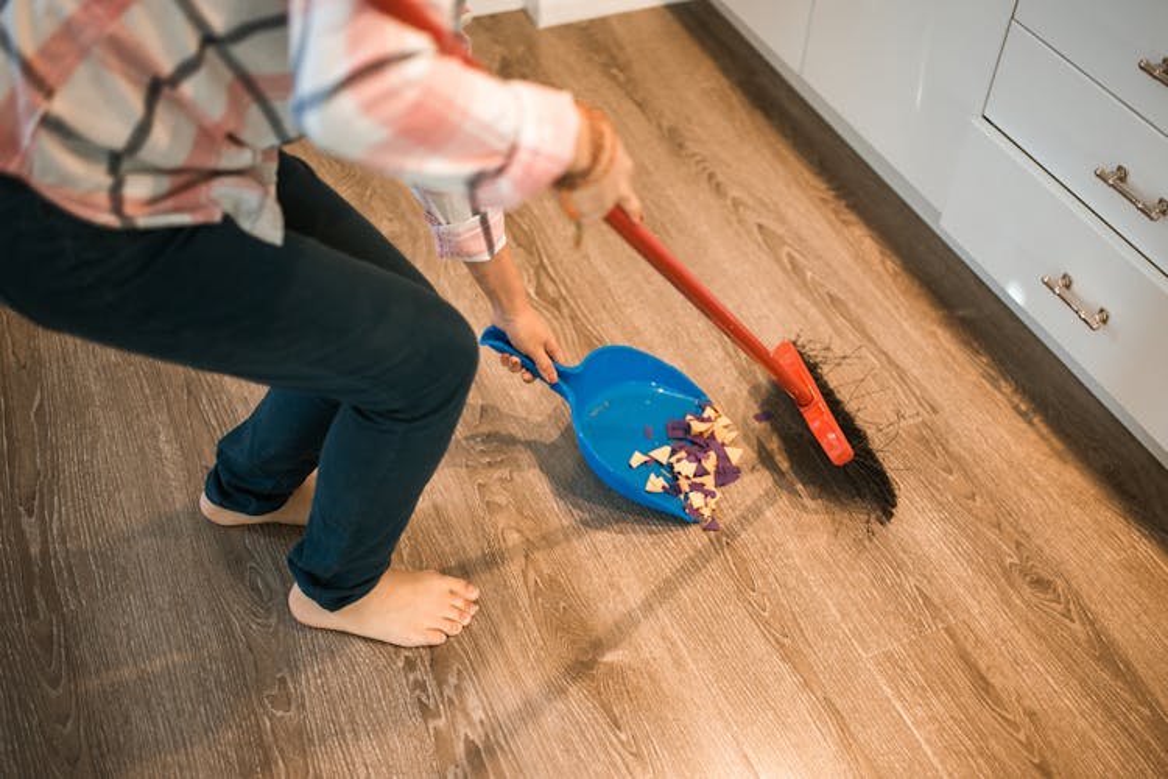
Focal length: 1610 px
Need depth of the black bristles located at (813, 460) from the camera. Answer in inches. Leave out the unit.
77.0
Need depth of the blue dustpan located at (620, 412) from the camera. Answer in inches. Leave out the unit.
76.3
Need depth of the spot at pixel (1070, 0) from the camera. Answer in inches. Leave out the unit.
73.2
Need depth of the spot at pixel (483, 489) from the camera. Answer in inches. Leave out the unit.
75.9
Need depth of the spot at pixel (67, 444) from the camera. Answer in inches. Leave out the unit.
77.0
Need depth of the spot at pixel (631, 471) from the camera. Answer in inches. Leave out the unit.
74.6
